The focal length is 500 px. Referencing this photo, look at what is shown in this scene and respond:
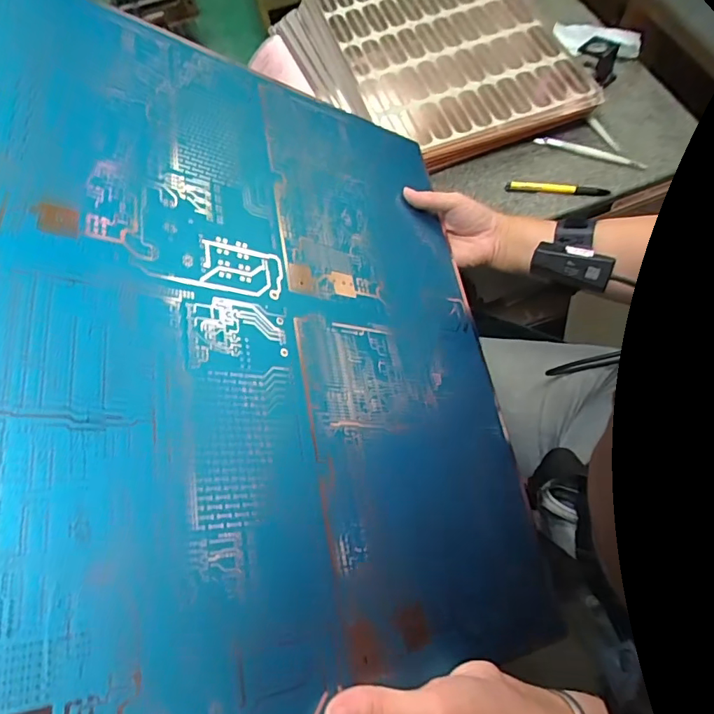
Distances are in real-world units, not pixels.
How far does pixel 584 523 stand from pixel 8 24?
0.575m

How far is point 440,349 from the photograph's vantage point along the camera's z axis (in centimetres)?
44.2

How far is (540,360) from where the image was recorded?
0.610 meters

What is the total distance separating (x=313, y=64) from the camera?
0.802m

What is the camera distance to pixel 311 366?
353 mm

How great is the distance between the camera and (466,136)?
0.667 meters

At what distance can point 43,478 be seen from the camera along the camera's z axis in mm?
229

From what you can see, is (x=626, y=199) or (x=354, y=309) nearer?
(x=354, y=309)

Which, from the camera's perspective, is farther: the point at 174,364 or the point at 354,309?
the point at 354,309

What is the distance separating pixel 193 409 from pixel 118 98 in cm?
24.0

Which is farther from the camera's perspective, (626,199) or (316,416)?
(626,199)

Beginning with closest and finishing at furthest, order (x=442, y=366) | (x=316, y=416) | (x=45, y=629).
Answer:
(x=45, y=629) < (x=316, y=416) < (x=442, y=366)

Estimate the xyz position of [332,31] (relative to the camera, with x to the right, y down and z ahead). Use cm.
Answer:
(-4.1, -53.3, 81.6)

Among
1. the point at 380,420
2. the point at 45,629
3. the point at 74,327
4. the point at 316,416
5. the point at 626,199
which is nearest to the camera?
the point at 45,629

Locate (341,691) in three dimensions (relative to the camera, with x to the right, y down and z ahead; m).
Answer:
(-0.008, 0.175, 0.261)

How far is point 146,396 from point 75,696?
0.448ft

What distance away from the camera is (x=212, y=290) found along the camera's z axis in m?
0.329

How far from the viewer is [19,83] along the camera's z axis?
0.311m

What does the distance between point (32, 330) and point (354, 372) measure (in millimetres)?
203

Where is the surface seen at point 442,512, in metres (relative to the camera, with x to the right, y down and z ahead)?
(0.064, 0.117, 0.375)

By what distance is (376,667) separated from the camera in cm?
28.1

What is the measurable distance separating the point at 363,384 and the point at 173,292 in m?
0.148

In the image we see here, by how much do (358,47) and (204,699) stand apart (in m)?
0.854
